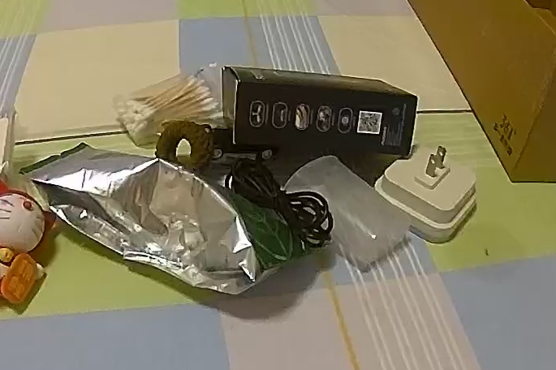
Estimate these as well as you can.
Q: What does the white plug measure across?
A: 2.5 inches
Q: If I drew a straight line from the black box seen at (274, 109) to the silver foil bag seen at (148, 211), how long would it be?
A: 4.2 inches
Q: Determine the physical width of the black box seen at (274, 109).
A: 2.1 inches
